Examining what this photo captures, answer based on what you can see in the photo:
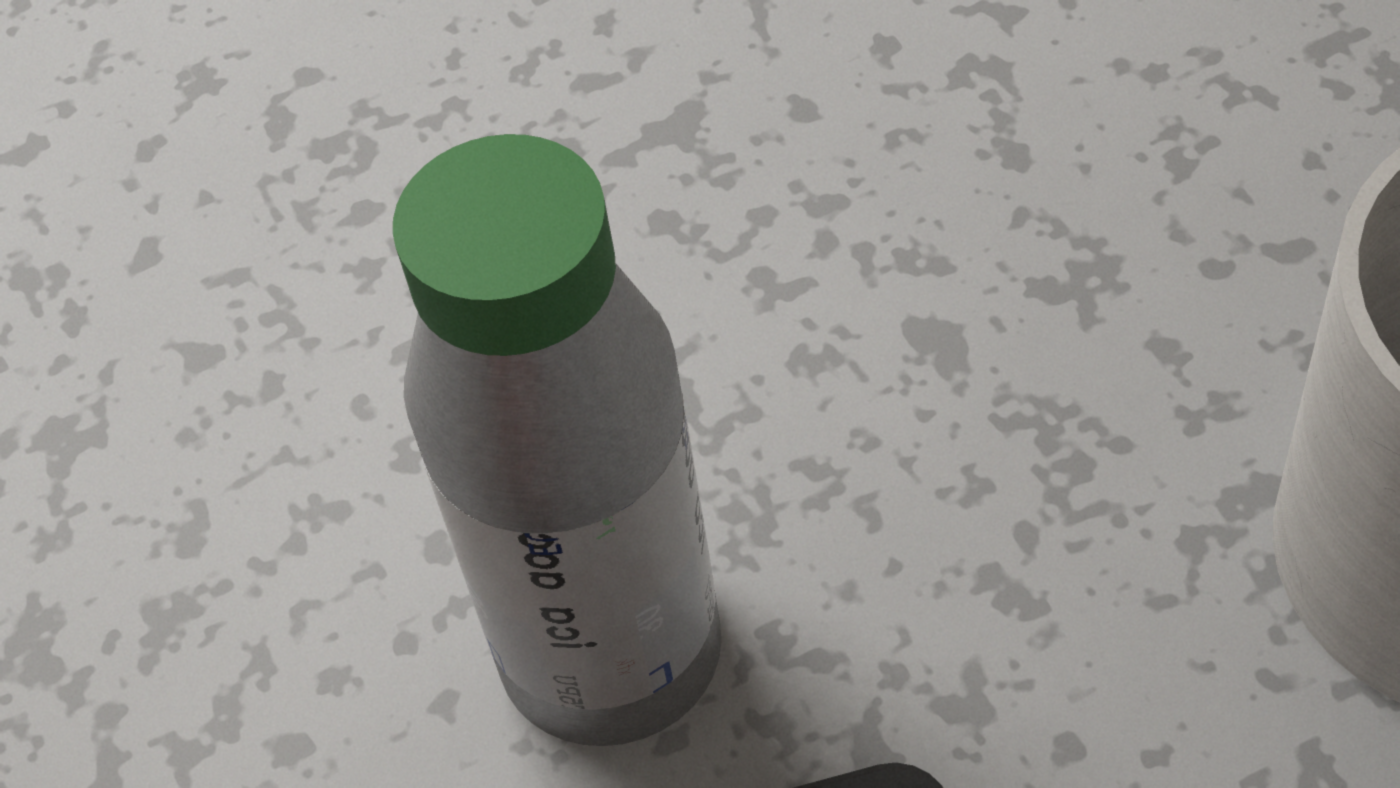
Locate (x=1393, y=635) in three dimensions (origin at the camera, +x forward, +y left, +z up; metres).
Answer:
(0.368, -0.119, -0.041)

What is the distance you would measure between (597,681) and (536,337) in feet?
0.30

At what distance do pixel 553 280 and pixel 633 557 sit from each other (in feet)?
0.22

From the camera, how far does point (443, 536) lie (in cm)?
42.1

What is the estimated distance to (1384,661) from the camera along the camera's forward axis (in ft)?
1.23

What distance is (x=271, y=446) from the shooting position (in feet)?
1.43

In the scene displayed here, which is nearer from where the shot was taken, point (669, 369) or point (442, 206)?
point (442, 206)

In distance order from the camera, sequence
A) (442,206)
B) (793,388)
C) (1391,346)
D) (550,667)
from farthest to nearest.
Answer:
(793,388), (1391,346), (550,667), (442,206)

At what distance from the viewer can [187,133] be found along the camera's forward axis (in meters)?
0.49

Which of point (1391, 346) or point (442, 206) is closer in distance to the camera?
point (442, 206)

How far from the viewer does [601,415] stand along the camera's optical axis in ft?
1.04

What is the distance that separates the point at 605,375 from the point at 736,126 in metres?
0.17

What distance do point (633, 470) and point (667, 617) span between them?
4.7 cm

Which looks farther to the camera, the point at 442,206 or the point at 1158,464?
the point at 1158,464

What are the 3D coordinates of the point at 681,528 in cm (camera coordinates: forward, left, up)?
(35.2, 0.3, -2.2)

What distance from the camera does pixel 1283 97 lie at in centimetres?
46.6

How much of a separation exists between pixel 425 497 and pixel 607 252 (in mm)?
136

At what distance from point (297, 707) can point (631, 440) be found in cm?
11.5

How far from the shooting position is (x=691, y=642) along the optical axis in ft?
1.24

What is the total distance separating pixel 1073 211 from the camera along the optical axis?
45.3 cm

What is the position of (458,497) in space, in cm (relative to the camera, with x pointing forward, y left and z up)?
(33.1, 3.7, -1.6)

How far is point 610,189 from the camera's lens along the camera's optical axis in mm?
468

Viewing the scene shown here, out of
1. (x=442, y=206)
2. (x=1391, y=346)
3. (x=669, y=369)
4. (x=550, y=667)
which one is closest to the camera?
(x=442, y=206)
